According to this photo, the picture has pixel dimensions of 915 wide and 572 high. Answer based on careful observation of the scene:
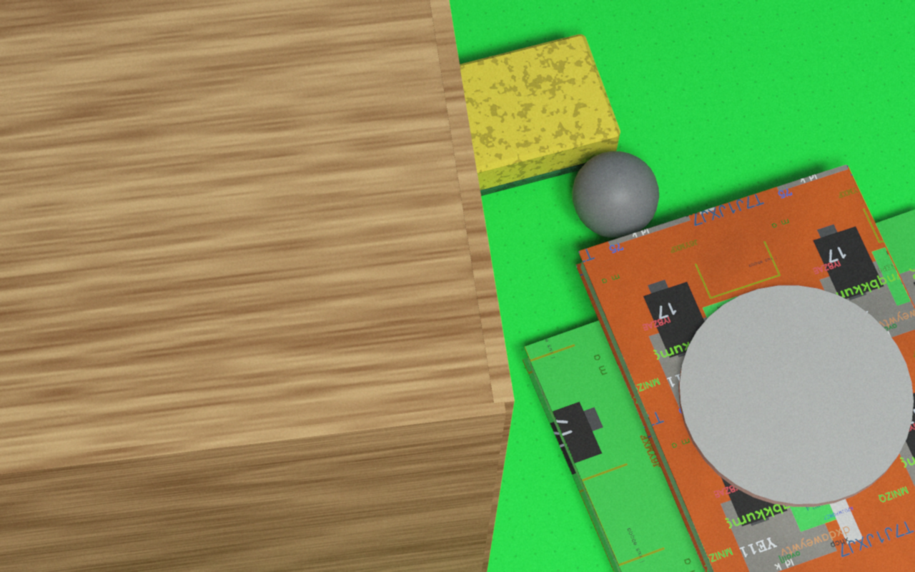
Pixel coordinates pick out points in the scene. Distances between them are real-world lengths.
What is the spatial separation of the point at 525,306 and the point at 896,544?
20.1 cm

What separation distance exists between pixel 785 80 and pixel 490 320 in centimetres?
42.8

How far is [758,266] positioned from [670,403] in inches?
3.09

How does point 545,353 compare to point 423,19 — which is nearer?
point 423,19

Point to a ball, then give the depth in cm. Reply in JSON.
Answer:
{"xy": [615, 194], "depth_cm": 115.9}

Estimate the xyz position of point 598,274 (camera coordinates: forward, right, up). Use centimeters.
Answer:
(114.9, 6.3, 0.5)

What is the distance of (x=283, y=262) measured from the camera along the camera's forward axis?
848 millimetres

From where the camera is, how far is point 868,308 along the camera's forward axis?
1.15m

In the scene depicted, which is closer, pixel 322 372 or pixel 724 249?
pixel 322 372

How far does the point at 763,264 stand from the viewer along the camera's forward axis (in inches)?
45.45

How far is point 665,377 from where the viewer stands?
3.710 ft

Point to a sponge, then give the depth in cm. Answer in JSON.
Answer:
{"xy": [537, 113], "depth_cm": 118.4}

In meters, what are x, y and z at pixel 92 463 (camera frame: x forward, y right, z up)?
(0.818, -0.116, -0.056)

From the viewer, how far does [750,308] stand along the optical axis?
3.744 ft

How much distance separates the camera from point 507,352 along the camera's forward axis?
1167mm

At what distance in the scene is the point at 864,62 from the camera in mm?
1234

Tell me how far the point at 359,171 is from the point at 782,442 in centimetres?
32.5

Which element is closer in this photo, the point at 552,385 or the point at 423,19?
the point at 423,19

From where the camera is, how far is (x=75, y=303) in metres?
0.84
